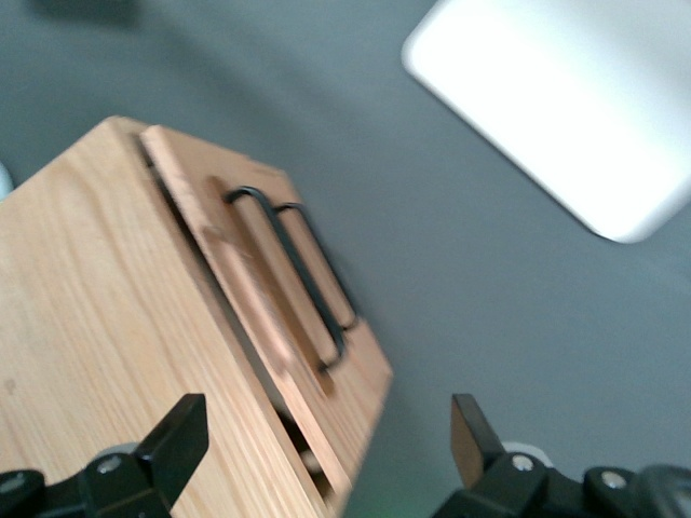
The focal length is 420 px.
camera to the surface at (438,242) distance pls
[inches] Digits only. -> 22.6
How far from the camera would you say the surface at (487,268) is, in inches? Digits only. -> 22.1
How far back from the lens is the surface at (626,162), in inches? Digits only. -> 20.0
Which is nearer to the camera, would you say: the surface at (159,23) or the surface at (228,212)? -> surface at (228,212)
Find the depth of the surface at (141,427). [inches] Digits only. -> 12.2
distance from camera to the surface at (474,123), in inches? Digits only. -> 21.5
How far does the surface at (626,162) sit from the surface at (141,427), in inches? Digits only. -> 23.2
